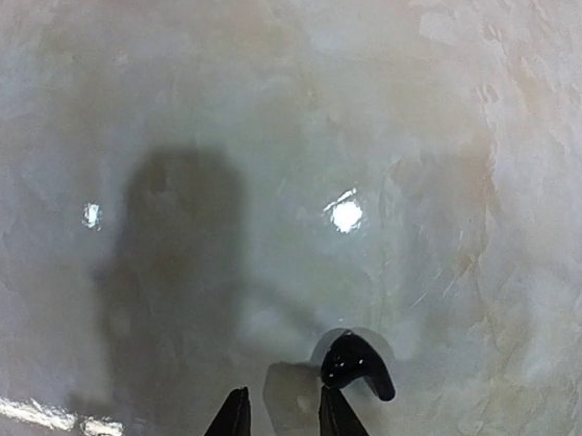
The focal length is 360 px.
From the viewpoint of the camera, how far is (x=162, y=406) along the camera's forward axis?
0.349ft

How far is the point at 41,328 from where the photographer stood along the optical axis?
10.4cm

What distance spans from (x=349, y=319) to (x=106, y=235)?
0.08 m

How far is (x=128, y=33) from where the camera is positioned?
106 mm

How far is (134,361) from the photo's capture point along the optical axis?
10.6 centimetres

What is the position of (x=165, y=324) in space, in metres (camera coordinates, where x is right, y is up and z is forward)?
(-0.041, -0.034, 0.107)

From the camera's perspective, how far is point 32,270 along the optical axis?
0.10 metres

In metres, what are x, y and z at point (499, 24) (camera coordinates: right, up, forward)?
(0.086, 0.080, 0.114)

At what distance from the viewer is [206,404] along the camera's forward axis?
0.352 feet

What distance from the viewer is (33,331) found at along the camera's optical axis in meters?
0.10

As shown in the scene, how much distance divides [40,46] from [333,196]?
0.415 ft

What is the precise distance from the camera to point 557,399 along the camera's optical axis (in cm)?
11.6

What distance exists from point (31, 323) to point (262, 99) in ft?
0.38

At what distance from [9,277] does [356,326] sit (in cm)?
12.7

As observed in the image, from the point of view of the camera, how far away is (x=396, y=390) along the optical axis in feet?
0.36

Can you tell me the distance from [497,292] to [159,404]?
0.13m

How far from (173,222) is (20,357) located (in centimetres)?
8.7

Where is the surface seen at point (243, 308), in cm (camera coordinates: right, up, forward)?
(-1.5, -2.8, 10.8)
